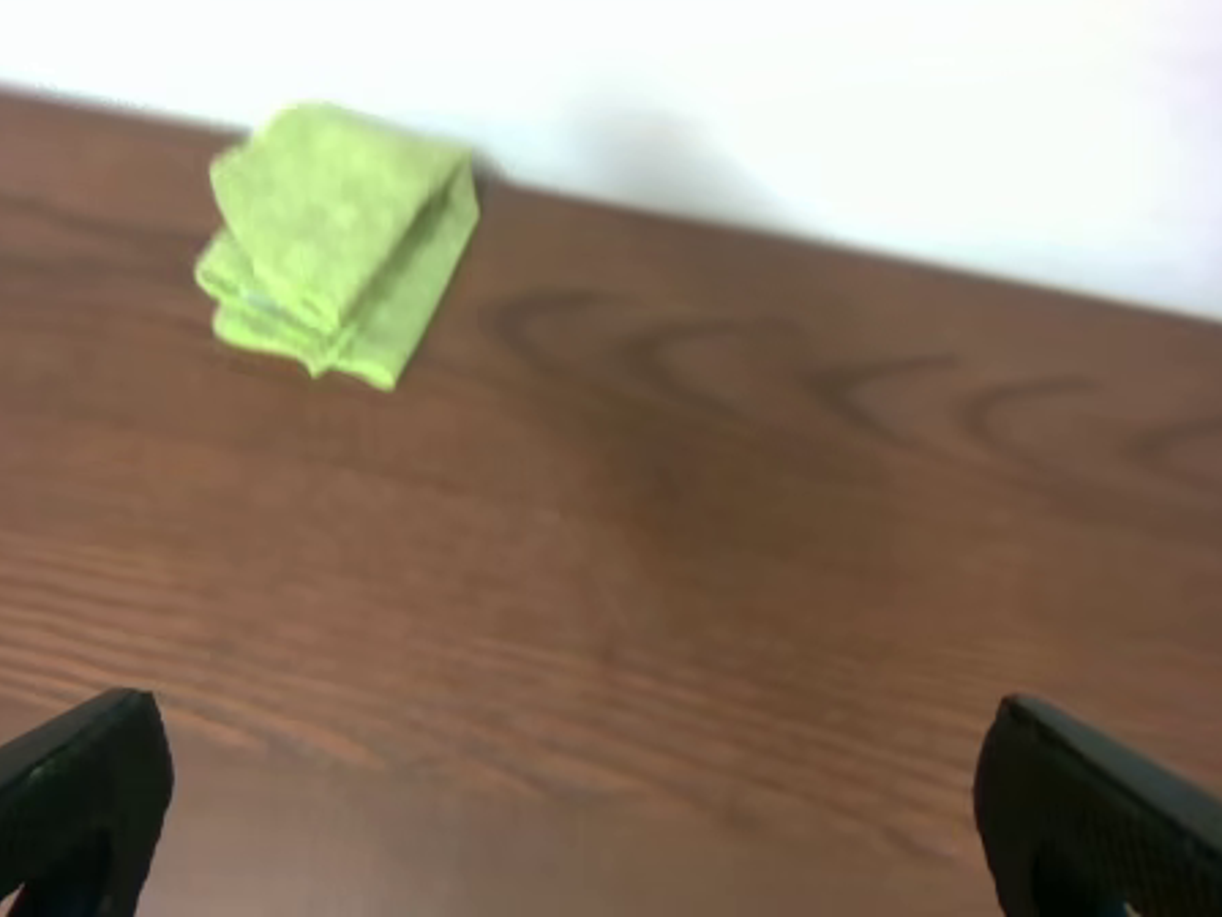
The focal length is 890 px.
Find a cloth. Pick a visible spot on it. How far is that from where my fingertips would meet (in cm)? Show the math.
Where the fingertips would meet: pixel (555, 741), depth: about 9.5 cm
Cloth: pixel (336, 279), depth: about 46.0 cm
Ahead = object depth - fingertip depth = 46.0 - 9.5 = 36.5 cm
Right of the fingertips: about -11.7 cm
Down from the fingertips: about -11.0 cm
Distance = sqrt(ahead^2 + right^2 + down^2) = sqrt(36.5^2 + (-11.7)^2 + (-11.0)^2) = 39.9 cm
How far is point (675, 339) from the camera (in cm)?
53.1
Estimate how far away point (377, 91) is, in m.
0.54
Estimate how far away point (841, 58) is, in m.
0.47
